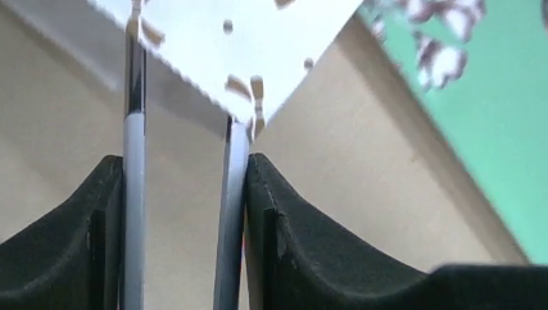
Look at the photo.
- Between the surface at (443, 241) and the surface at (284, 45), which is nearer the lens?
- the surface at (284, 45)
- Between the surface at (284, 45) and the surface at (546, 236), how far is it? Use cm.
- ~28 centimeters
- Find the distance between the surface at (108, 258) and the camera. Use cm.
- ~11 centimeters
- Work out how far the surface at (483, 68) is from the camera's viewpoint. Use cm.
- ~31 centimeters
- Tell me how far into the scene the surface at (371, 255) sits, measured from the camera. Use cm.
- ~9 centimeters
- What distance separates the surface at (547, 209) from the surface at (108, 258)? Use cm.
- ~30 centimeters
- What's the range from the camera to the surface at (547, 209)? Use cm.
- ~35 centimeters
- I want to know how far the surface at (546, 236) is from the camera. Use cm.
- ~35 centimeters
